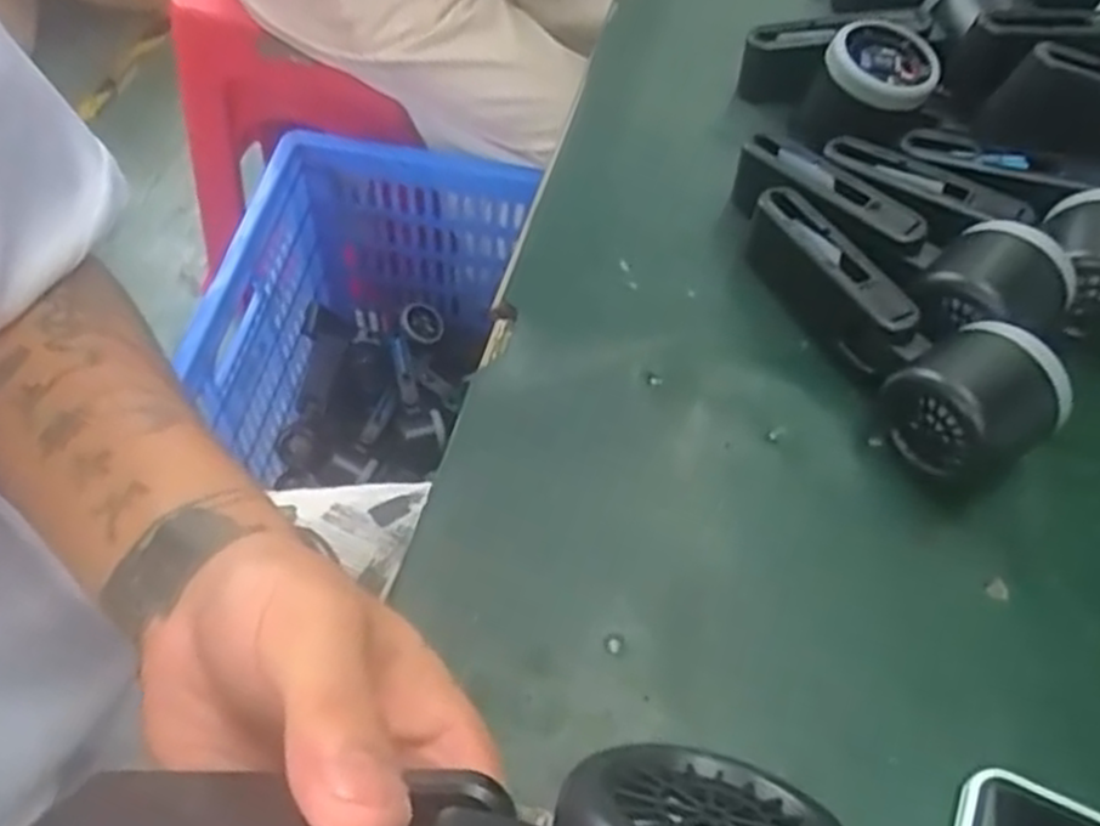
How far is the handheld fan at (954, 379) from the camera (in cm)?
42.2
